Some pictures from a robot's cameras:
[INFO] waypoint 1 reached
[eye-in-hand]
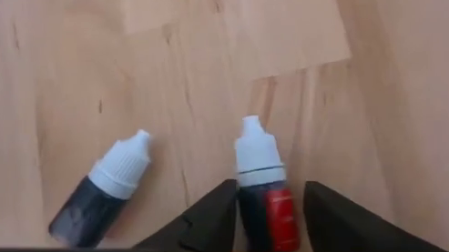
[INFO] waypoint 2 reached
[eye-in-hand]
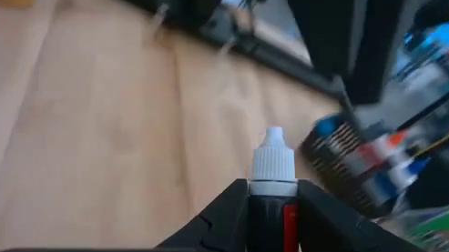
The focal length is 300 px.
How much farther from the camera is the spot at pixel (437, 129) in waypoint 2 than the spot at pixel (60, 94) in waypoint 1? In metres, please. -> 2.768 meters
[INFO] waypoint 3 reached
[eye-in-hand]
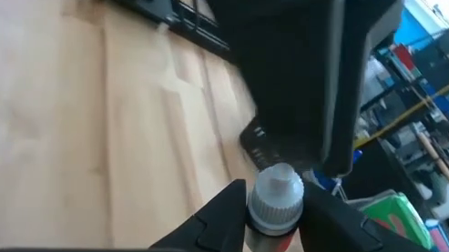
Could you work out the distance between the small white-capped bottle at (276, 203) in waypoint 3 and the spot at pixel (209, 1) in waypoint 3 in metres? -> 0.057 meters
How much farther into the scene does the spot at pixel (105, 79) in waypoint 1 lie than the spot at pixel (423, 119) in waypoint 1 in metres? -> 0.030 meters
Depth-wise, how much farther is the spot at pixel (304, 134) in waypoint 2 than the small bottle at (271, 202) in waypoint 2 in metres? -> 0.368 meters
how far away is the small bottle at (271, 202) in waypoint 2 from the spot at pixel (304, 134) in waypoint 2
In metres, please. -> 0.385 meters
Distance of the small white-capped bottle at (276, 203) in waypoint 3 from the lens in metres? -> 0.084 meters
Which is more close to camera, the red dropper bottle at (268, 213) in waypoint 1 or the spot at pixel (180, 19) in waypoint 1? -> the red dropper bottle at (268, 213) in waypoint 1
